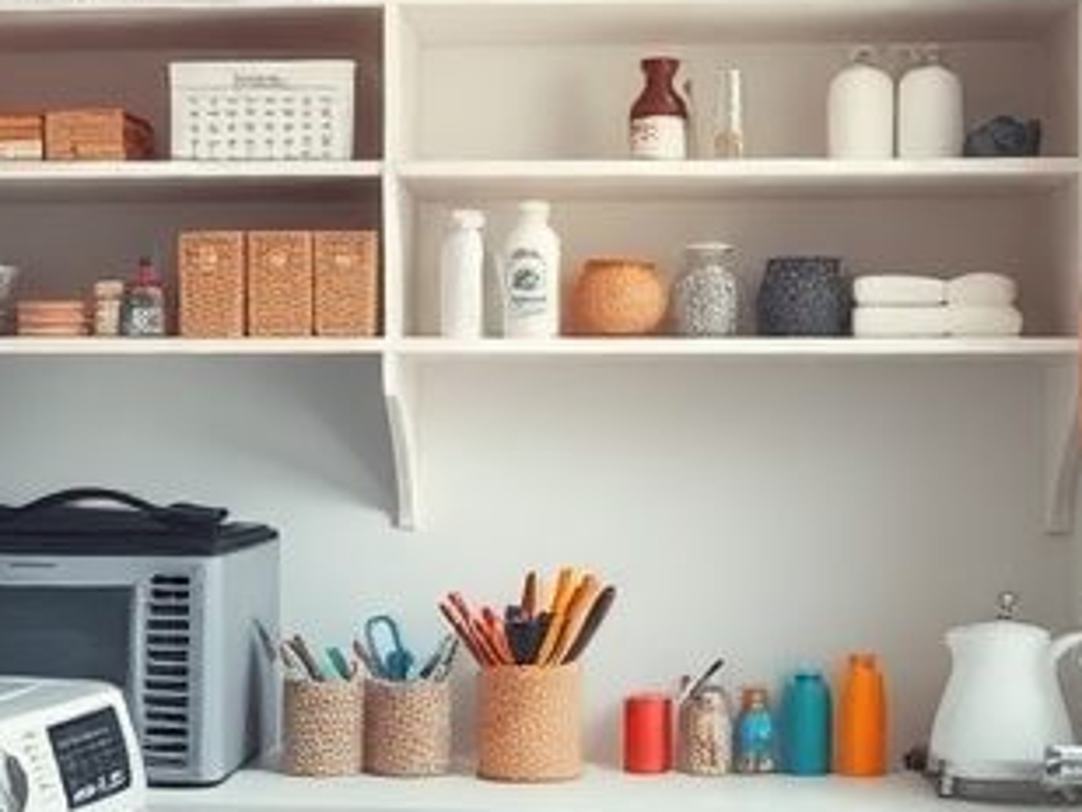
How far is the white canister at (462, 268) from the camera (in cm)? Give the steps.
Edges: (462, 208), (462, 345)
Real span ≈ 18.5 cm
Span in the image = 345 - 208 = 137 px
Focal length ≈ 2310 px
Depth = focal length * real span / span in the image = 2310 * 18.5 / 137 = 311.9 cm
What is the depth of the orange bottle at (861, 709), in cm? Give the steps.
Edges: (861, 653), (861, 779)
Real span ≈ 17.5 cm
Span in the image = 779 - 653 = 126 px
Depth = focal length * real span / span in the image = 2310 * 17.5 / 126 = 320.8 cm
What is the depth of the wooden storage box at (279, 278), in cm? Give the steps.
Edges: (279, 230), (279, 339)
Real span ≈ 14.6 cm
Span in the image = 339 - 230 = 109 px
Depth = focal length * real span / span in the image = 2310 * 14.6 / 109 = 309.4 cm
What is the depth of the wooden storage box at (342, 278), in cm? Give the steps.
Edges: (346, 229), (346, 340)
Real span ≈ 14.8 cm
Span in the image = 340 - 229 = 111 px
Depth = focal length * real span / span in the image = 2310 * 14.8 / 111 = 308.0 cm
